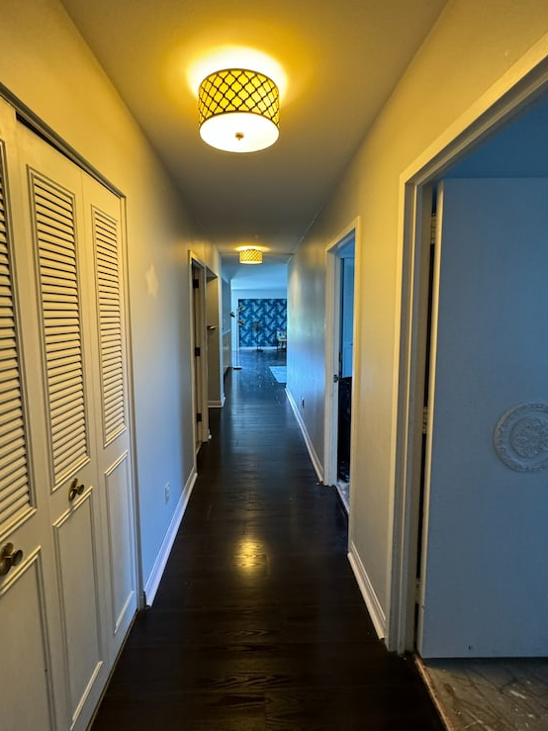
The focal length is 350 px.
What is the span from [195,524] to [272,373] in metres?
6.04

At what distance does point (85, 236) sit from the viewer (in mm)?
1215

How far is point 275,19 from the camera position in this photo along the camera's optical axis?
1010 mm

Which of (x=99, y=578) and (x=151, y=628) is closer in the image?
(x=99, y=578)

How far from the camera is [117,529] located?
154 cm

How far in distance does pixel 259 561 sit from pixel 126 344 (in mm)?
1566

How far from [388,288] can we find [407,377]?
1.34 feet

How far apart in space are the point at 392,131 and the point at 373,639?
2.29 m

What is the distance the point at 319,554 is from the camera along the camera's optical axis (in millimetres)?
2297

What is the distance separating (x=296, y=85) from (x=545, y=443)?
5.73 feet

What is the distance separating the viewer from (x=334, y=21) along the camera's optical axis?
102 cm

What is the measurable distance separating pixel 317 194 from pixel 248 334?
11.2 meters

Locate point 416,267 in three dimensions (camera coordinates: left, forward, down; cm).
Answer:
(-56, 135, -39)

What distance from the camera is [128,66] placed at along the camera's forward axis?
3.93 feet

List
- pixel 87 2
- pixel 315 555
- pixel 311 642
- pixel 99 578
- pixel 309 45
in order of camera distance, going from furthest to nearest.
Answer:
pixel 315 555
pixel 311 642
pixel 99 578
pixel 309 45
pixel 87 2

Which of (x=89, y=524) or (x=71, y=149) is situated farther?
(x=89, y=524)

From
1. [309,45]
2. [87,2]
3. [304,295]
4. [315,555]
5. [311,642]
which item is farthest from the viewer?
[304,295]

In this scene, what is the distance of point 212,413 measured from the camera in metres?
5.27

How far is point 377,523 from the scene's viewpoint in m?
1.77

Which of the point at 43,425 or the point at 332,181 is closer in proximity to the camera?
the point at 43,425

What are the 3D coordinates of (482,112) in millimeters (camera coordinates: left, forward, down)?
(-525, 852, -643)

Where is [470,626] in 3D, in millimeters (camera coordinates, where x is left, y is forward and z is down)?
(-842, 1579, 1115)

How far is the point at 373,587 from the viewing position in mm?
1856
